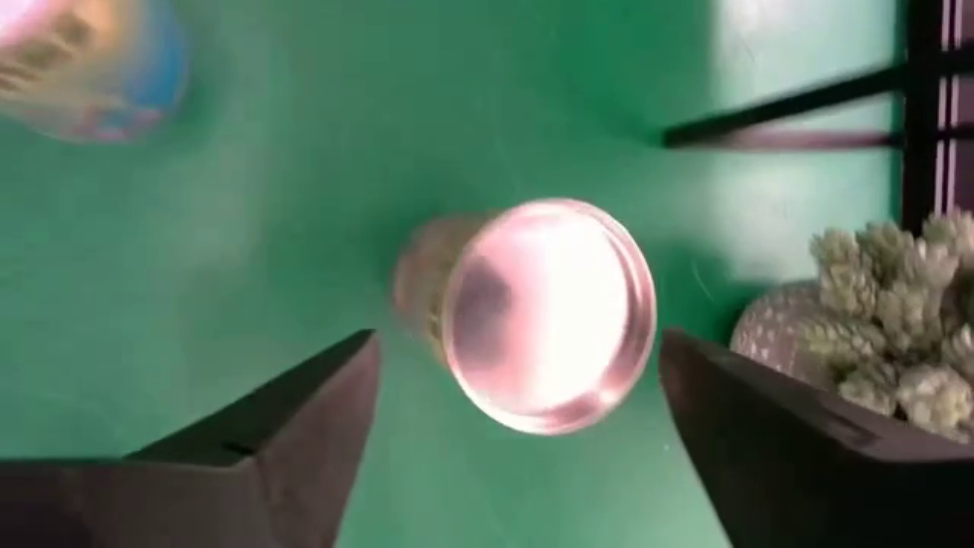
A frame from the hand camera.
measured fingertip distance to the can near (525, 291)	3.7 cm
